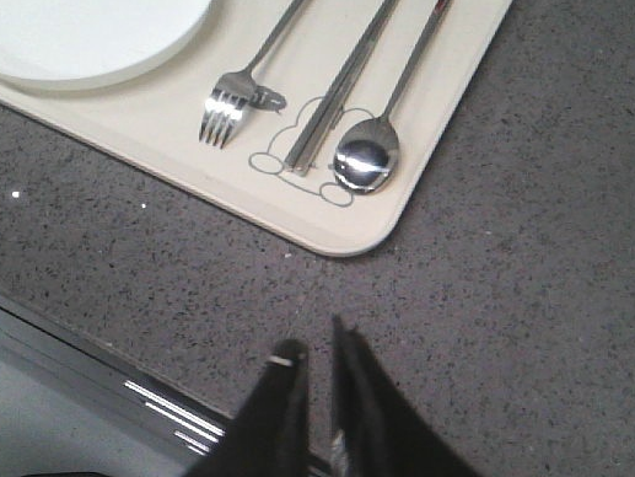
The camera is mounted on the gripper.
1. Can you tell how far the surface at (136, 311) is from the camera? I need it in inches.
12.3 in.
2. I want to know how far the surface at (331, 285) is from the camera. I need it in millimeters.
323 mm.
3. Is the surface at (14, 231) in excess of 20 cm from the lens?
Yes.
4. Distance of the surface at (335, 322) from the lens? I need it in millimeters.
313 mm.
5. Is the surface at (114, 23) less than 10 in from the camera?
No.
